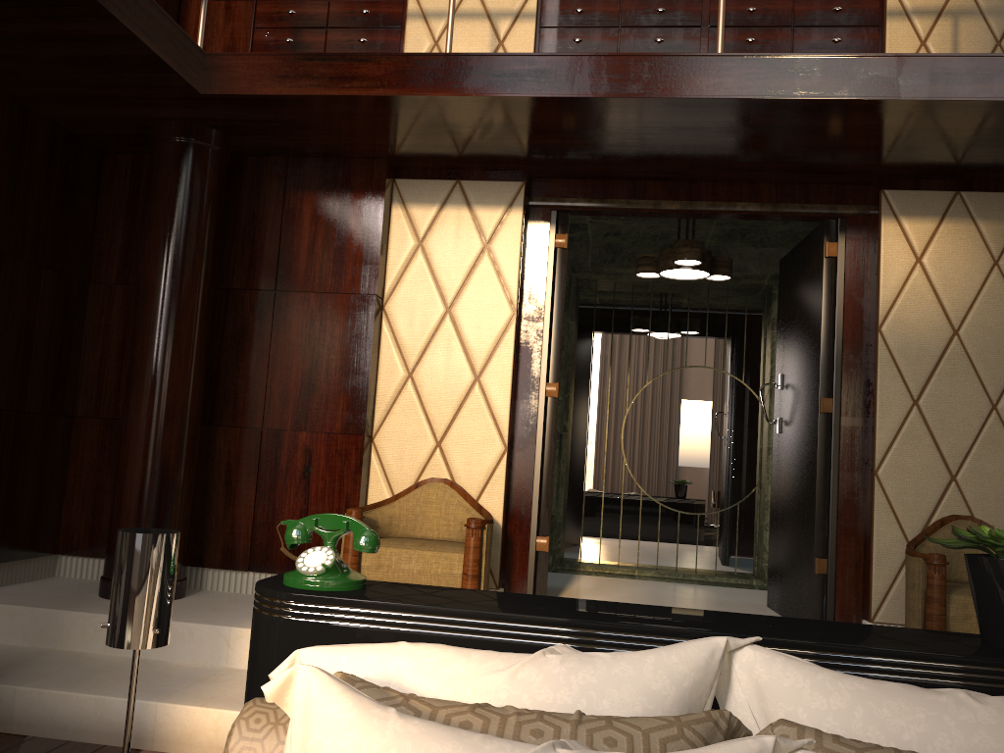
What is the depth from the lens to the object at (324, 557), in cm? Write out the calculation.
Edge pixels: (282, 548), (379, 548)
Real size parallel to the image plane: about 18.2 cm
Size in the image = 379 - 282 = 97 px
Focal length: about 870 px
Distance from the camera = focal length * real size / size in the image = 870 * 18.2 / 97 = 163.2 cm
